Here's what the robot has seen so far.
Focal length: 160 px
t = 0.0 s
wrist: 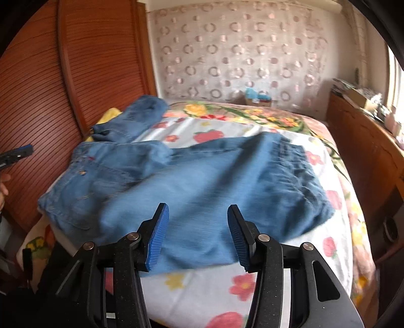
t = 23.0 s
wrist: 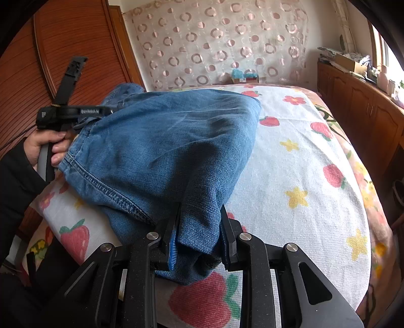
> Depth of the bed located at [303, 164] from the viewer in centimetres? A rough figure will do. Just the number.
15
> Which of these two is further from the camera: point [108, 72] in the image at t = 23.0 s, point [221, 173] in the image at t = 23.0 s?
point [108, 72] in the image at t = 23.0 s
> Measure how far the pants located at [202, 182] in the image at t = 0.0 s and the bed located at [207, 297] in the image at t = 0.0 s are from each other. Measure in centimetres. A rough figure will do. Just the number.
15
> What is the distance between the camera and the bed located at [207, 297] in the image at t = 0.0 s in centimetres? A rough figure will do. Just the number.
13
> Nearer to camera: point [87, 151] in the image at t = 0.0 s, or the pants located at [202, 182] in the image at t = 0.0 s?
pants located at [202, 182] in the image at t = 0.0 s
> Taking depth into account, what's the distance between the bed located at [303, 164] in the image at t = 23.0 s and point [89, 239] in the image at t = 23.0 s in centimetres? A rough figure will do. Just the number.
27
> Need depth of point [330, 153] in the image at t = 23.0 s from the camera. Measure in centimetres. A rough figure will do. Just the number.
15
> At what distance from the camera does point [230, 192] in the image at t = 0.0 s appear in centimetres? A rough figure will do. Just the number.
21
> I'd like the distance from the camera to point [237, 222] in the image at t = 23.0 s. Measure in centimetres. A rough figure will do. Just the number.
9
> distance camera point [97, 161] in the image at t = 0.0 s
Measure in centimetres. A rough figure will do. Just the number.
29
